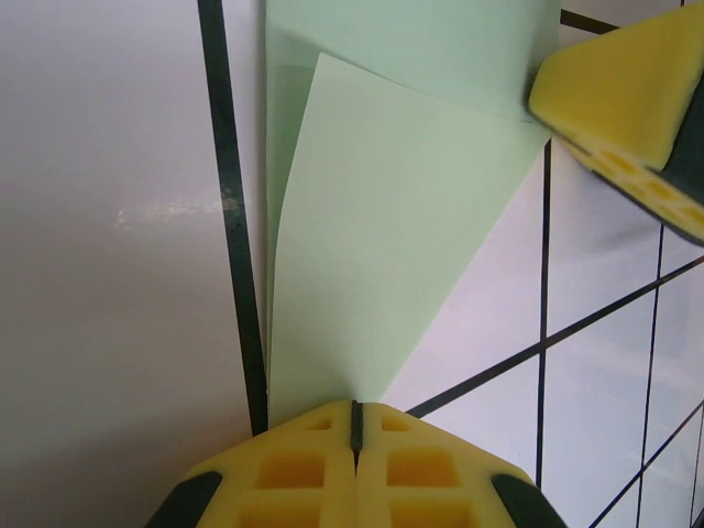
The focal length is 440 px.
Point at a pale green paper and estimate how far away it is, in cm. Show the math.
Location: (404, 178)
Edge pixels: (334, 399), (433, 98)
Size in the image = √((433 − 334)² + (399 − 98)²) = 317 px
Actual size ≈ 7.0 cm
Distance = focal length × actual size / size in the image = 440 × 7.0 / 317 = 9.7 cm
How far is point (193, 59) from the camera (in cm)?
6.7
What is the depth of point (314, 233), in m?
0.084
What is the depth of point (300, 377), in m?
0.087
